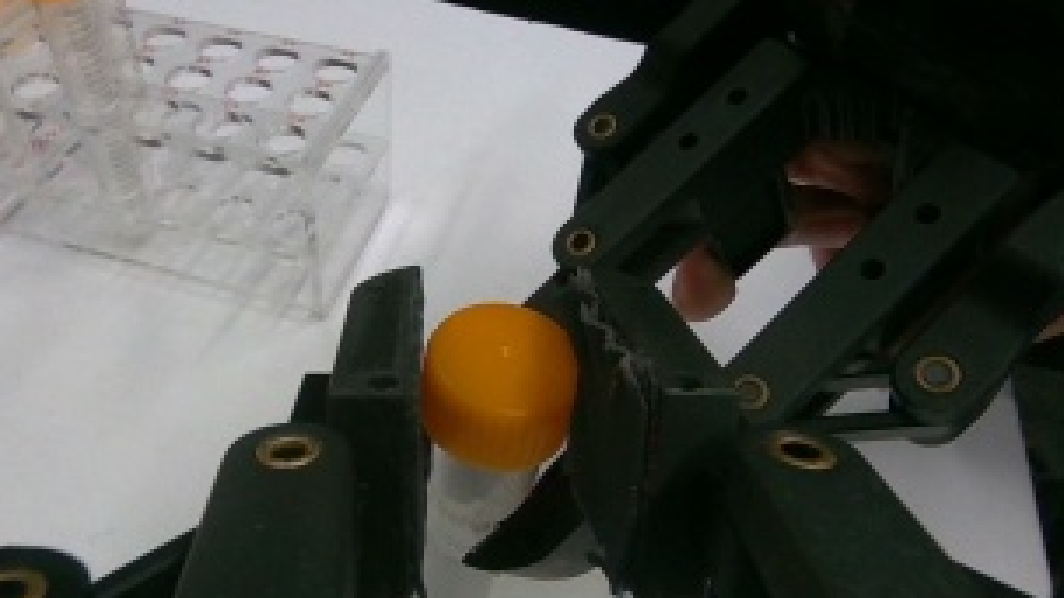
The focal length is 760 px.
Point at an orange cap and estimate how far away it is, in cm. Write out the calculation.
Position in the image: (502, 358)
Edges: (498, 305), (498, 470)
Apparent size = 470 - 305 = 165 px
Actual size ≈ 1.9 cm
Depth = focal length · actual size / apparent size = 760 · 1.9 / 165 = 8.8 cm
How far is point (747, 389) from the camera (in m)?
0.11
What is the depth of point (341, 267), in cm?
31.3
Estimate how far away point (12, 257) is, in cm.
31.1
